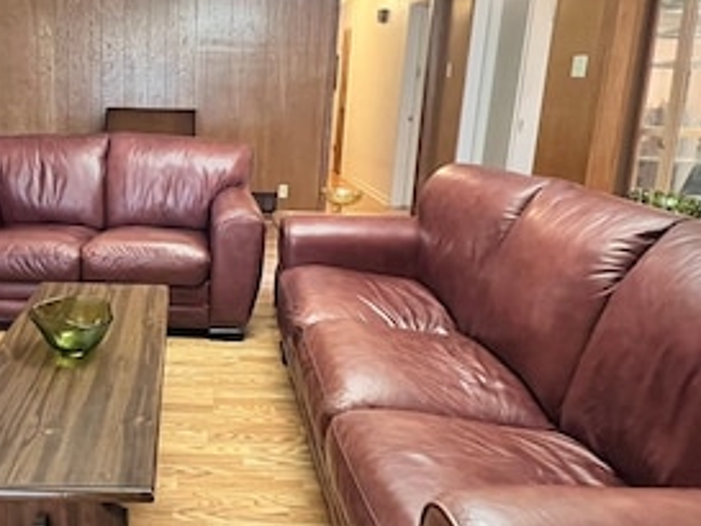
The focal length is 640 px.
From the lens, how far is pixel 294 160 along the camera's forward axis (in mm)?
5486

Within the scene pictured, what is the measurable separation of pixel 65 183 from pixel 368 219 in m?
1.52

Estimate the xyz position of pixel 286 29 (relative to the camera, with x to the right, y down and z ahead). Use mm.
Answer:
(-571, -1907, 5141)

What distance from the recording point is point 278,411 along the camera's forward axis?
2.29 metres

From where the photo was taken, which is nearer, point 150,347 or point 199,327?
point 150,347

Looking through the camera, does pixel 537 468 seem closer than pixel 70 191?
Yes

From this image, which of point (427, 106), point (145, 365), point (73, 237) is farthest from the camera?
point (427, 106)

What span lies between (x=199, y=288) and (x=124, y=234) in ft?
1.41

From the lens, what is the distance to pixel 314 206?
5619 mm

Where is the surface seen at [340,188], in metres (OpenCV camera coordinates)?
(-0.21, -0.83, 7.11)

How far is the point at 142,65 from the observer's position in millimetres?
4960

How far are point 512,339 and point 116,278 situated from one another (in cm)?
157

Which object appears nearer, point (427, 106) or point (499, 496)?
point (499, 496)

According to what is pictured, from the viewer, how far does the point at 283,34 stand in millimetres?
5150

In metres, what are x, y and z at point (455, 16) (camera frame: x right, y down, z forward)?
(0.73, -1.94, 5.26)

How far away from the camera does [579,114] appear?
357cm

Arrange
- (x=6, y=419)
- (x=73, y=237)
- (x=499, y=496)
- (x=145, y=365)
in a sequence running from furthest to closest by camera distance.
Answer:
(x=73, y=237) → (x=145, y=365) → (x=6, y=419) → (x=499, y=496)

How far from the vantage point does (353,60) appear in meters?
7.51

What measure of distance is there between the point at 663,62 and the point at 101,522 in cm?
313

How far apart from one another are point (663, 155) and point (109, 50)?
3.85 metres

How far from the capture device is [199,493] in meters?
1.79

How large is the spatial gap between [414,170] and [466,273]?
3773mm

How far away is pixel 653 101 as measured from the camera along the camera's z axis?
3409mm
